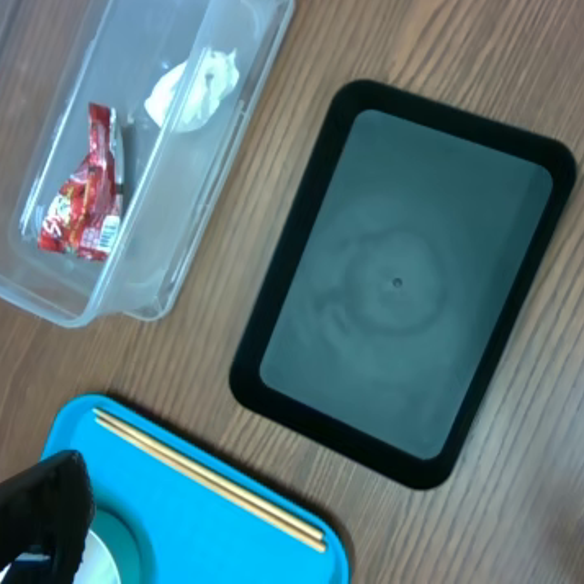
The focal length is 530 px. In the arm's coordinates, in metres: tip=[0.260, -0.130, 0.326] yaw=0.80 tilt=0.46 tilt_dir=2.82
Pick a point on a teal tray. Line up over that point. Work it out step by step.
Teal tray: at (205, 542)
Where the gripper would land: (431, 326)
Offset right in the picture ≈ -0.195 m
Offset up in the picture ≈ -0.199 m
Picture right, in the arm's axes = (cos(yaw), sin(yaw)) = (cos(0.80), sin(0.80)) = (0.697, 0.717)
Picture up, in the arm's axes = (-sin(yaw), cos(yaw)) = (-0.717, 0.697)
Move = offset right × picture right + offset up × picture up = -0.195 × (0.697, 0.717) + (-0.199) × (-0.717, 0.697) = (0.007, -0.279) m
Goal = tip + move = (0.260, -0.130) + (0.007, -0.279) = (0.267, -0.409) m
Distance to move = √(0.007² + (-0.279)²) = 0.279 m
Lined up to begin with (within 0.02 m)? 0.279 ≥ 0.02, so no
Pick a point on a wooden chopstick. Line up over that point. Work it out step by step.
Wooden chopstick: at (216, 483)
Where the gripper would land: (431, 326)
Offset right in the picture ≈ -0.182 m
Offset up in the picture ≈ -0.142 m
Picture right, in the arm's axes = (cos(yaw), sin(yaw)) = (cos(0.80), sin(0.80)) = (0.697, 0.717)
Picture up, in the arm's axes = (-sin(yaw), cos(yaw)) = (-0.717, 0.697)
Move = offset right × picture right + offset up × picture up = -0.182 × (0.697, 0.717) + (-0.142) × (-0.717, 0.697) = (-0.025, -0.229) m
Goal = tip + move = (0.260, -0.130) + (-0.025, -0.229) = (0.235, -0.359) m
Distance to move = √((-0.025)² + (-0.229)²) = 0.230 m
Lined up to begin with (within 0.02 m)? 0.230 ≥ 0.02, so no
